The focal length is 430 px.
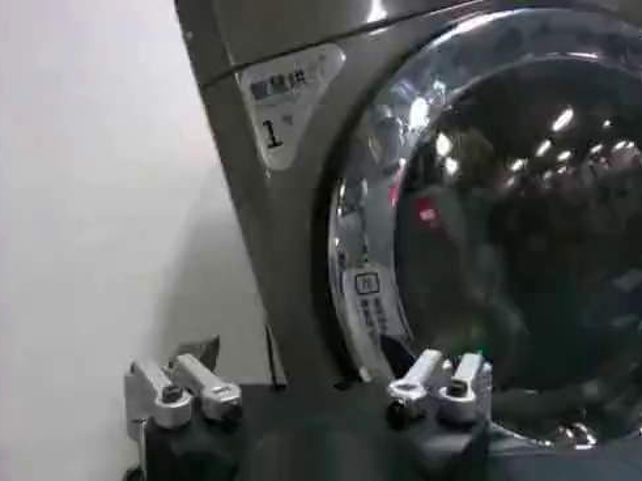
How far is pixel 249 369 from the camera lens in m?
1.190

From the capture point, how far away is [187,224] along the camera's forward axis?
1.181m

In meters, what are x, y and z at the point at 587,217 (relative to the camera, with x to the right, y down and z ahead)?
(0.318, -0.027, 0.543)

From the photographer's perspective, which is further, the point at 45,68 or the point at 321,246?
the point at 45,68

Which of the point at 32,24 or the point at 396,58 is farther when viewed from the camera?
the point at 32,24

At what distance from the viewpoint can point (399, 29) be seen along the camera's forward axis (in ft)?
1.699

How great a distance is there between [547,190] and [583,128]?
0.083 metres

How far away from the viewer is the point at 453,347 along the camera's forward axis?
0.510 metres

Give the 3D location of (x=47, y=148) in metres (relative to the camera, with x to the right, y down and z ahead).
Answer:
(-0.746, -0.252, 1.117)

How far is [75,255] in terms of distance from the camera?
1.107 metres

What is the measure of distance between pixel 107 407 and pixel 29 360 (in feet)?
0.782

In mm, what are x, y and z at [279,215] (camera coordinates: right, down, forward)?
(-49, -29, 499)

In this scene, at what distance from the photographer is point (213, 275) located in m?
1.186

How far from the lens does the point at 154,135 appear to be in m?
1.183

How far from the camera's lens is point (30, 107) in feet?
3.664

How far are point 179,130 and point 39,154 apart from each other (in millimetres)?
382

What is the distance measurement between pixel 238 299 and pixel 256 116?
78.7cm

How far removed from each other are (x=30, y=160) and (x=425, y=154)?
1091 millimetres

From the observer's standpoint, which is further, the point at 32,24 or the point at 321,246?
the point at 32,24

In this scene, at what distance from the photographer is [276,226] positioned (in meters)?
0.501

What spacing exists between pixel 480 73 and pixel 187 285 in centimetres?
91.7
